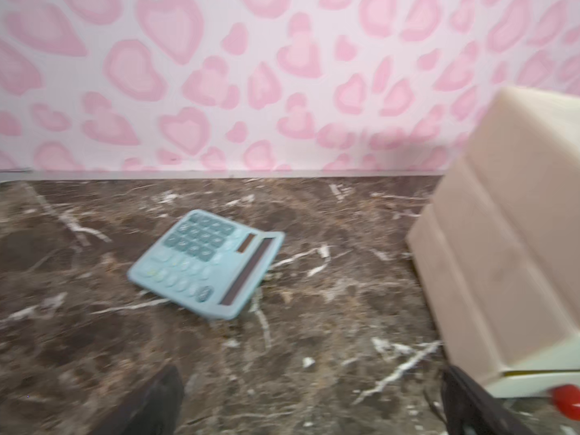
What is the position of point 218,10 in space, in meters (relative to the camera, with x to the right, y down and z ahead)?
(-0.086, -0.238, 0.350)

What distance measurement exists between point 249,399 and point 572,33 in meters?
0.719

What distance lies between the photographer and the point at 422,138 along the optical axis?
534mm

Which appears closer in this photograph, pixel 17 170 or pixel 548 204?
pixel 548 204

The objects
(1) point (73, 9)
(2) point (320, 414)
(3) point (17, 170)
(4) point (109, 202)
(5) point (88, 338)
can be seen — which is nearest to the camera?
(2) point (320, 414)

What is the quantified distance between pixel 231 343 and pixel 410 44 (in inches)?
18.26

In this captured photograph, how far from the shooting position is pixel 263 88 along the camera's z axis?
16.52 inches

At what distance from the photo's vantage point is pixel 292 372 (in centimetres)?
27.2

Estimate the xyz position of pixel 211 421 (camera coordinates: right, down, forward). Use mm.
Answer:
(-68, 168, 240)

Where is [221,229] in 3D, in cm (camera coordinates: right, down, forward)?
(-8.6, 1.5, 35.7)

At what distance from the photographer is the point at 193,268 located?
0.313m

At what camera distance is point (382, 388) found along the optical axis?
0.270 m

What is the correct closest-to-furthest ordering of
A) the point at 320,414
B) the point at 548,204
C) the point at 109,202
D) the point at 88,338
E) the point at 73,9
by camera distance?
the point at 548,204
the point at 320,414
the point at 88,338
the point at 73,9
the point at 109,202

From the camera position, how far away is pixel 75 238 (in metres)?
0.347

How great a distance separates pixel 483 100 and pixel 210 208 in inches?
20.94

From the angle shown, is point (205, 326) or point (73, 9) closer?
point (205, 326)

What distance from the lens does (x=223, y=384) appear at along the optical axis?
260mm

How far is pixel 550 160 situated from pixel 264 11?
348 millimetres

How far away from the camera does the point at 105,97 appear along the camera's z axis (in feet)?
1.285

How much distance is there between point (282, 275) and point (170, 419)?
10.24 inches

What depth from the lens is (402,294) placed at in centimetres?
34.9

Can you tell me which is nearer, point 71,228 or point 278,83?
point 71,228

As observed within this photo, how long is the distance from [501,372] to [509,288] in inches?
2.81
